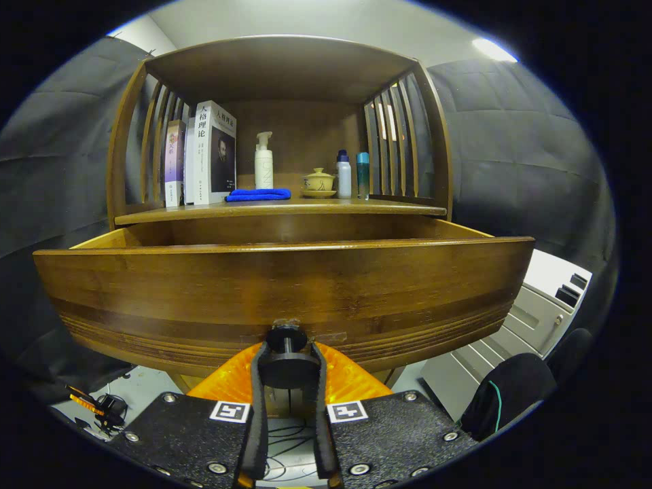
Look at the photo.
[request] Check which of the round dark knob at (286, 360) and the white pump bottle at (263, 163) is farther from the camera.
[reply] It would be the white pump bottle.
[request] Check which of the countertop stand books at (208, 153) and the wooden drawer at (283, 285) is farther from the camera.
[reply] It would be the countertop stand books.
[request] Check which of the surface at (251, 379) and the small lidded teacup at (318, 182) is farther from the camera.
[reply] It would be the small lidded teacup at (318, 182).
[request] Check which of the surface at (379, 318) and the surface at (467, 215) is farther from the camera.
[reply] It would be the surface at (467, 215).
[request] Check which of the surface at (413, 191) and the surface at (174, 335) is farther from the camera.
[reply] It would be the surface at (413, 191).
